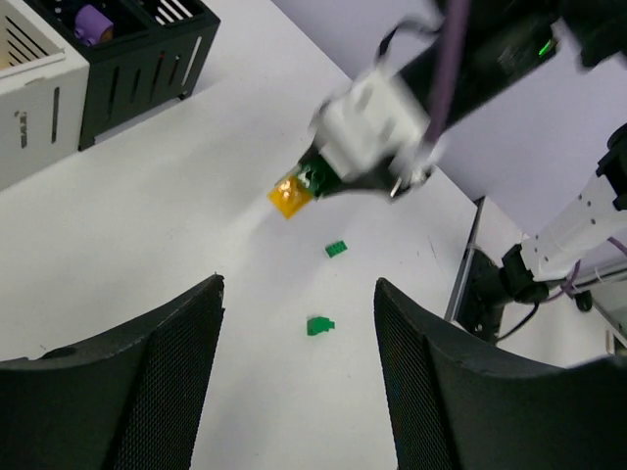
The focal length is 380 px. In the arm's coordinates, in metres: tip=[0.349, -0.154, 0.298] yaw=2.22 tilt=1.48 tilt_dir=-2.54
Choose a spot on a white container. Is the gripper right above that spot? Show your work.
White container: at (44, 73)
Going straight down, the gripper lands at: (155, 400)
Offset right in the picture ≈ -0.162 m
Offset up in the picture ≈ 0.208 m
Picture right, in the arm's axes = (cos(yaw), sin(yaw)) = (cos(2.22), sin(2.22)) = (-0.605, 0.797)
Picture up, in the arm's axes = (-sin(yaw), cos(yaw)) = (-0.797, -0.605)
Move = offset right × picture right + offset up × picture up = -0.162 × (-0.605, 0.797) + 0.208 × (-0.797, -0.605) = (-0.068, -0.255) m
Goal = tip + move = (0.349, -0.154) + (-0.068, -0.255) = (0.281, -0.409) m
Distance to move = √((-0.068)² + (-0.255)²) = 0.264 m
Lined up (within 0.02 m)? 0.264 ≥ 0.02, so no
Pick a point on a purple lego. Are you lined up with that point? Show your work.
Purple lego: at (92, 26)
Going straight down, the gripper lands at: (155, 400)
Offset right in the picture ≈ -0.164 m
Offset up in the picture ≈ 0.338 m
Picture right, in the arm's axes = (cos(yaw), sin(yaw)) = (cos(2.22), sin(2.22)) = (-0.605, 0.797)
Picture up, in the arm's axes = (-sin(yaw), cos(yaw)) = (-0.797, -0.605)
Move = offset right × picture right + offset up × picture up = -0.164 × (-0.605, 0.797) + 0.338 × (-0.797, -0.605) = (-0.170, -0.335) m
Goal = tip + move = (0.349, -0.154) + (-0.170, -0.335) = (0.179, -0.489) m
Distance to move = √((-0.170)² + (-0.335)²) = 0.376 m
Lined up (within 0.02 m)? 0.376 ≥ 0.02, so no
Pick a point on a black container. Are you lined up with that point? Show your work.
Black container: at (151, 63)
Going straight down, the gripper lands at: (155, 400)
Offset right in the picture ≈ -0.099 m
Offset up in the picture ≈ 0.313 m
Picture right, in the arm's axes = (cos(yaw), sin(yaw)) = (cos(2.22), sin(2.22)) = (-0.605, 0.797)
Picture up, in the arm's axes = (-sin(yaw), cos(yaw)) = (-0.797, -0.605)
Move = offset right × picture right + offset up × picture up = -0.099 × (-0.605, 0.797) + 0.313 × (-0.797, -0.605) = (-0.190, -0.268) m
Goal = tip + move = (0.349, -0.154) + (-0.190, -0.268) = (0.159, -0.422) m
Distance to move = √((-0.190)² + (-0.268)²) = 0.329 m
Lined up (within 0.02 m)? 0.329 ≥ 0.02, so no
